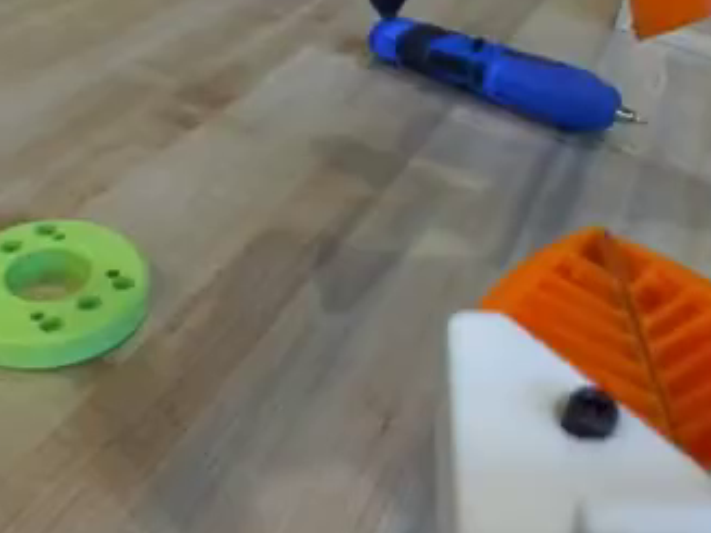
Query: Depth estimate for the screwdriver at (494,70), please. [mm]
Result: 587 millimeters
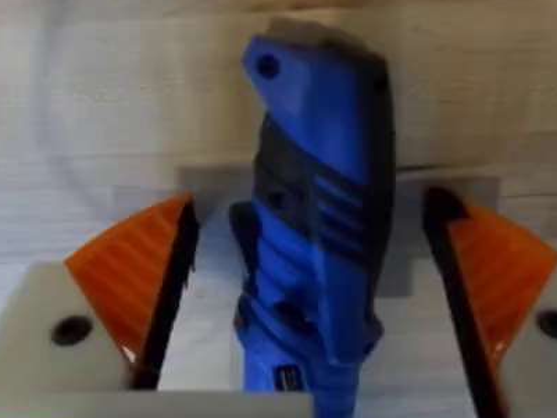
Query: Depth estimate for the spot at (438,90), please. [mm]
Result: 175 millimeters
